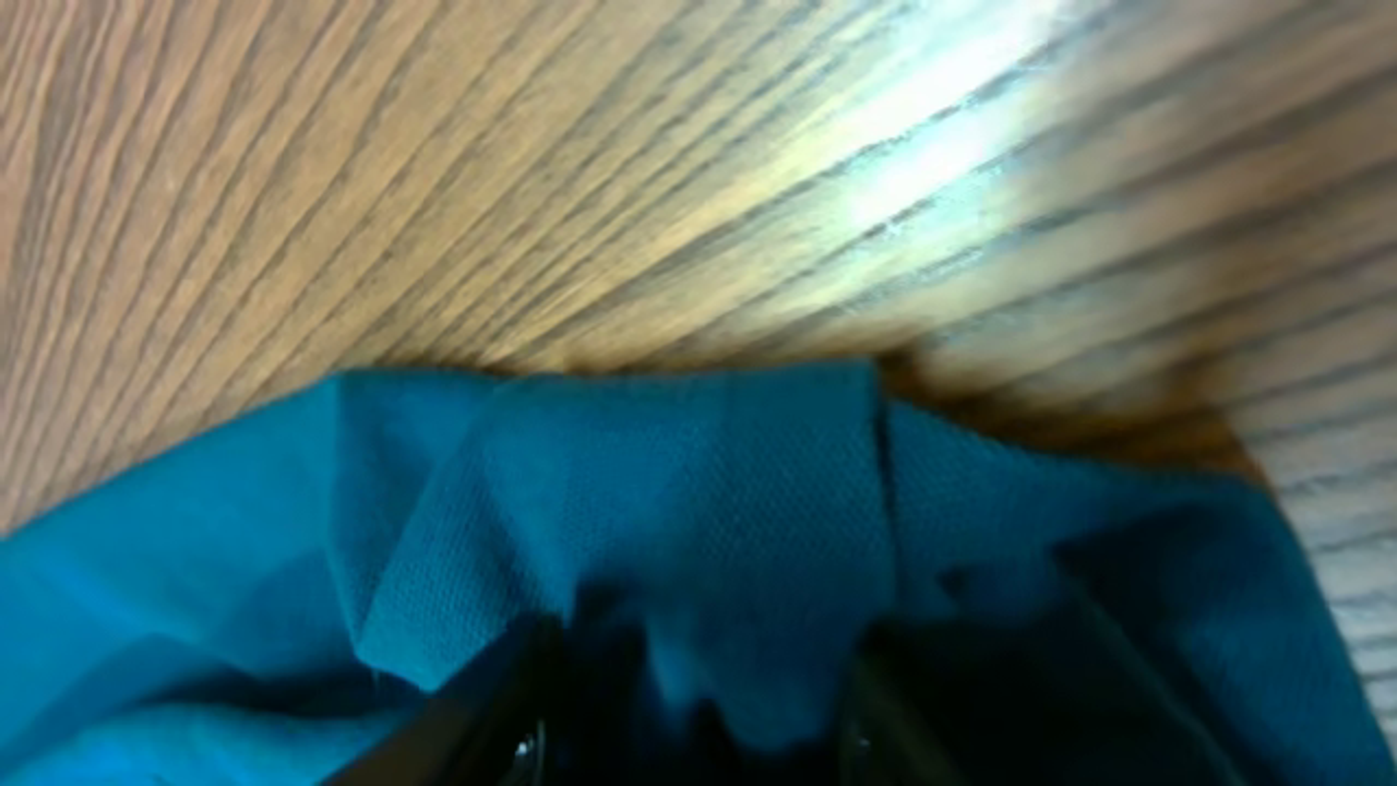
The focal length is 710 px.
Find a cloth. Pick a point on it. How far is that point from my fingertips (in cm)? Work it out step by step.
Where the fingertips would meet: pixel (690, 650), depth: about 9.5 cm
Cloth: pixel (273, 581), depth: about 17.5 cm
Forward = object depth - fingertip depth = 17.5 - 9.5 = 8.0 cm
Right of the fingertips: about -10.4 cm
Down from the fingertips: about 1.3 cm
Distance = sqrt(forward^2 + right^2 + down^2) = sqrt(8.0^2 + (-10.4)^2 + 1.3^2) = 13.2 cm
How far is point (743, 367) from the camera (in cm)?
11.1
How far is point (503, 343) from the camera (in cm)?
13.3
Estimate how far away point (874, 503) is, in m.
0.084
